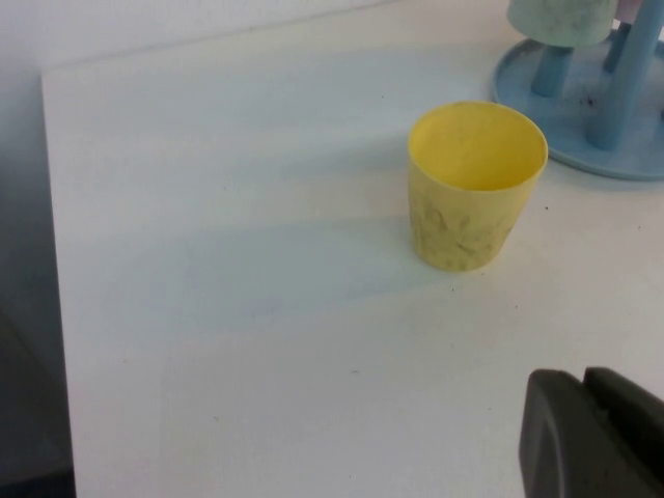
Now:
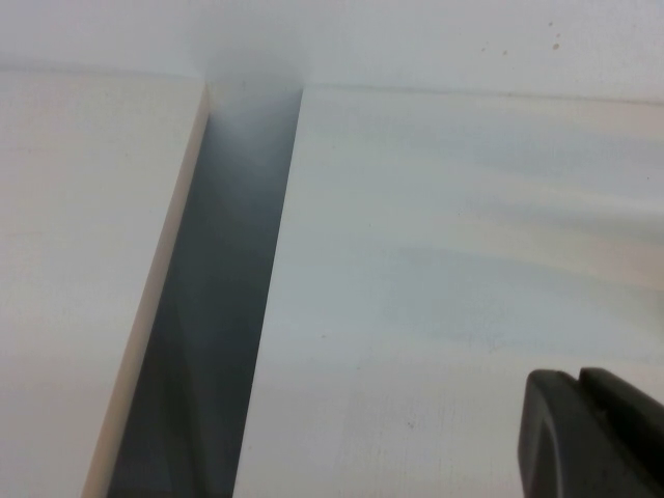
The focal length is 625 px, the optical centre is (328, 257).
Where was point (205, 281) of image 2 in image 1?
[20, 279]
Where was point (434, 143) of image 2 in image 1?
[189, 110]
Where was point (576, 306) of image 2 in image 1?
[337, 255]
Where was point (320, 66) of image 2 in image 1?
[50, 48]
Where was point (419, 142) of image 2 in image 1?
[174, 113]
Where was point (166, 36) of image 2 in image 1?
out of view
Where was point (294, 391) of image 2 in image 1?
[110, 428]
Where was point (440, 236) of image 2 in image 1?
[213, 218]
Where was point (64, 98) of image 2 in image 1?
out of view
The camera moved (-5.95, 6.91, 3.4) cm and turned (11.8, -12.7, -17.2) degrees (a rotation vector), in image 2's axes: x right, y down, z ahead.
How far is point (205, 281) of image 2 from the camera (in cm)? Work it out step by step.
Match in image 1: (20, 279)
Lens distortion: small
With the camera's turn undone = (20, 279) rotated by (-11.8, 12.7, 17.2) degrees = (161, 335)
Parallax in y = 335 - 281 = 54 px
Pixels from centre = 335 - 257 = 78 px
Depth = (focal length · move down - pixels from centre · move ahead) / parallax = (625 · 6.91 - 78 · 3.4) / 54 = (4318.75 - 265.2) / 54 = 4053.55 / 54 = 75.1 cm
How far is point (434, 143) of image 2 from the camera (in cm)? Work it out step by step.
Match in image 1: (189, 110)
Lens distortion: small
With the camera's turn undone = (189, 110) rotated by (-11.8, 12.7, 17.2) degrees = (359, 229)
Parallax in y = 229 - 143 = 86 px
Pixels from centre = 229 - 257 = -28 px
Depth = (focal length · move down - pixels from centre · move ahead) / parallax = (625 · 6.91 - (-28) · 3.4) / 86 = (4318.75 - (-95.2)) / 86 = 4413.95 / 86 = 51.3 cm
